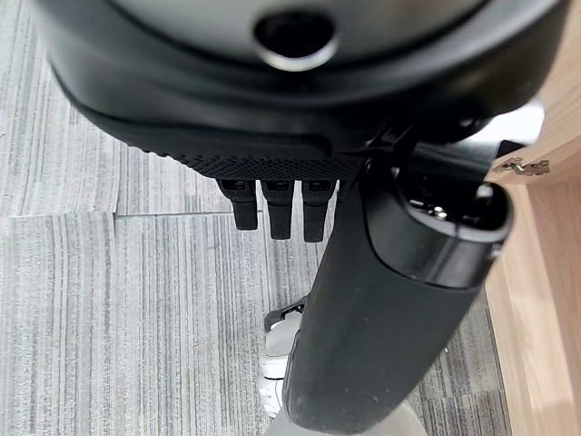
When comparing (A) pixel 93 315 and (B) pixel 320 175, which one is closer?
(B) pixel 320 175

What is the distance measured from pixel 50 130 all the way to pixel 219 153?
31.69 inches

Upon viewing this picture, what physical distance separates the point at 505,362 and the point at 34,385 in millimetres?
936

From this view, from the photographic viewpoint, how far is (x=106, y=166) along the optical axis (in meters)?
0.610

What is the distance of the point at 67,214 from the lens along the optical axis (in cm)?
58.2

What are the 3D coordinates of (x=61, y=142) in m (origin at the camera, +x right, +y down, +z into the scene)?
(-0.537, -0.190, 0.613)

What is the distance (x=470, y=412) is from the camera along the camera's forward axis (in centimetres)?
57.9

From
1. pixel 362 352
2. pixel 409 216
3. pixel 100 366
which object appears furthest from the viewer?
pixel 100 366

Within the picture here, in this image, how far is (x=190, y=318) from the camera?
0.563 meters

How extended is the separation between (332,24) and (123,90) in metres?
0.035

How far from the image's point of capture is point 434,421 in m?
0.569

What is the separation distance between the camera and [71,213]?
58.3cm

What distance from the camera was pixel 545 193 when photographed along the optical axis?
619 mm

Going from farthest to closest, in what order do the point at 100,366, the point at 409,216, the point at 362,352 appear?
the point at 100,366 > the point at 362,352 > the point at 409,216

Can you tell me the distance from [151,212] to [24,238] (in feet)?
0.828

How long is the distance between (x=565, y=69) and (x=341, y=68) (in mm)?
450

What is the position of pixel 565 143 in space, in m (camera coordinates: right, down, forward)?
(0.421, -0.137, 0.445)

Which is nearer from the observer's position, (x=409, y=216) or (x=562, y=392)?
(x=409, y=216)

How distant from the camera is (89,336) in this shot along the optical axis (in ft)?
1.768

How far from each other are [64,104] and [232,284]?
1.858 feet

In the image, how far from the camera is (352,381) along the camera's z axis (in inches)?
3.09

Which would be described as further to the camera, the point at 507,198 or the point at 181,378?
the point at 181,378

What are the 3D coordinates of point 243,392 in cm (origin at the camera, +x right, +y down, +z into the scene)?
(-11.8, 32.4, 54.6)
